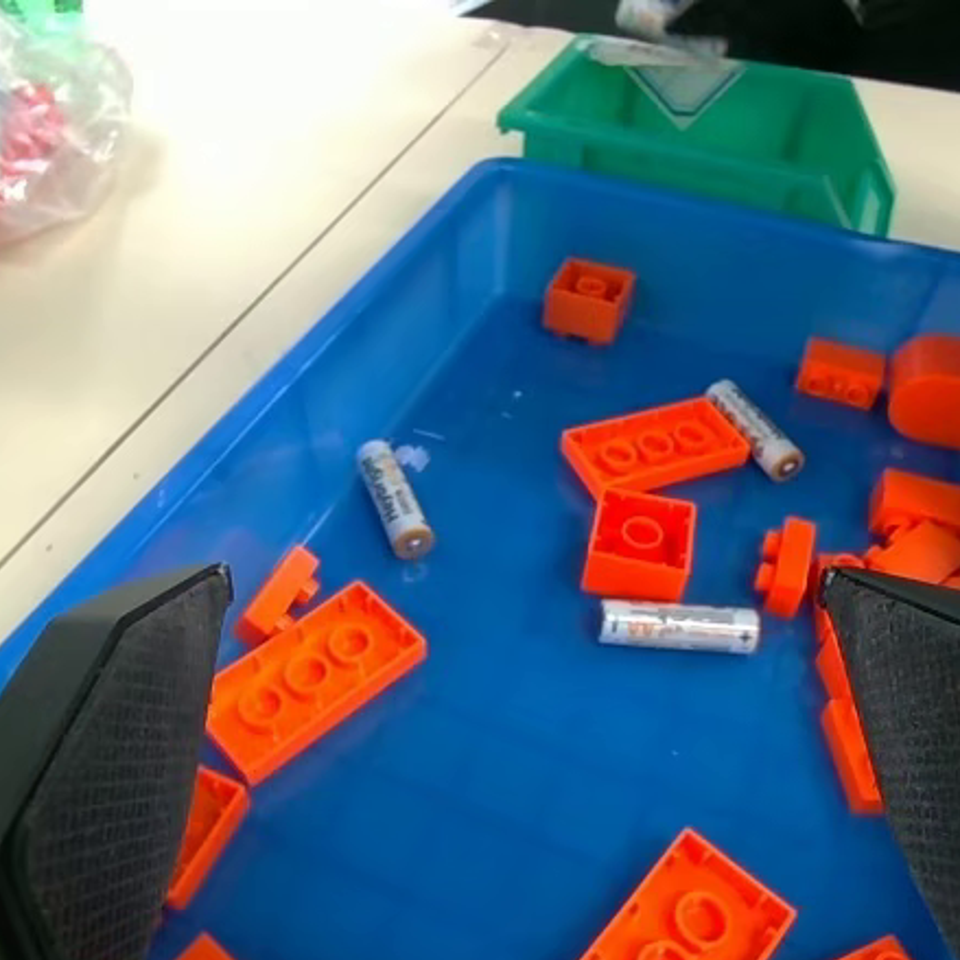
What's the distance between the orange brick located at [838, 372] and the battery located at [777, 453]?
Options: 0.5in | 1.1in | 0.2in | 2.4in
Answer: 2.4in
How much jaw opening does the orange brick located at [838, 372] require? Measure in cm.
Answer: 3.1cm
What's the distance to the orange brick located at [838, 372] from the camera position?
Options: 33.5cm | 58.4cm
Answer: 33.5cm
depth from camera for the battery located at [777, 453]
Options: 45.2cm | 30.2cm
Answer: 30.2cm
